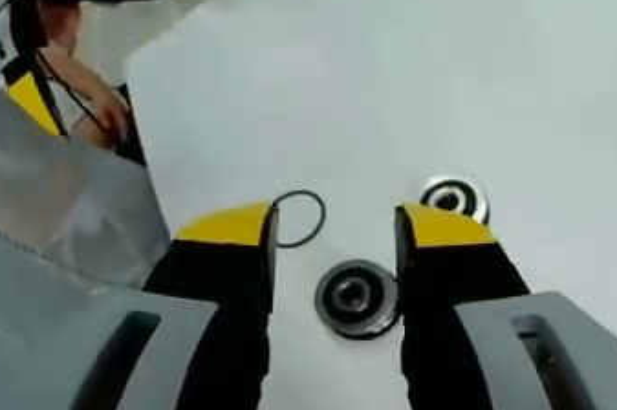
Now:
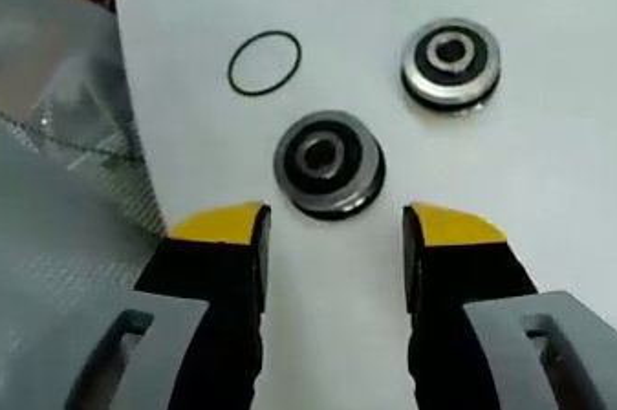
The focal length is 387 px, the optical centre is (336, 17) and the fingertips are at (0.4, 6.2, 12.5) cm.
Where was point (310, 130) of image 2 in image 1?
[341, 276]
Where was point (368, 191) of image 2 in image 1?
[392, 316]
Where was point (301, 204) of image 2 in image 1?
[339, 330]
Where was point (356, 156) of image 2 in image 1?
[380, 292]
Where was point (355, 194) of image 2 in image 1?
[382, 319]
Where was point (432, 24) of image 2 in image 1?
[431, 181]
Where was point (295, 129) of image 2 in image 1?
[329, 275]
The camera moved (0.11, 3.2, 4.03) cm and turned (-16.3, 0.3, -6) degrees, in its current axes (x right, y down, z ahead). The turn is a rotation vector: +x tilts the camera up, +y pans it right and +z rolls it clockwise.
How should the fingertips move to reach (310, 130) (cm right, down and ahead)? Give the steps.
Match in image 1: (341, 276)
Lens distortion: too large to triangulate
Depth ≈ 14.9 cm
Right of the camera = (x - centre x) * depth / focal length = (310 - 336) * 14.9 / 387 = -1.0 cm
Down from the camera = (y - centre y) * depth / focal length = (130 - 17) * 14.9 / 387 = 4.4 cm
From the fingertips = (right, down, depth) - fingertips = (-1.0, 4.4, 14.9) - (0.4, 6.2, 12.5) = (-1.4, -1.8, 2.4) cm
If I closed now, would that point be between the fingertips? no
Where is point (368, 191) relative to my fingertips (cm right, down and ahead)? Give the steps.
Match in image 1: (392, 316)
Lens distortion: too large to triangulate
Depth ≈ 13.1 cm
Right of the camera ≈ 1.2 cm
Down from the camera ≈ 6.3 cm
From the fingertips = (right, down, depth) - fingertips = (1.2, 6.3, 13.1) - (0.4, 6.2, 12.5) = (0.8, 0.1, 0.6) cm
If I closed now, would that point be between the fingertips? maybe
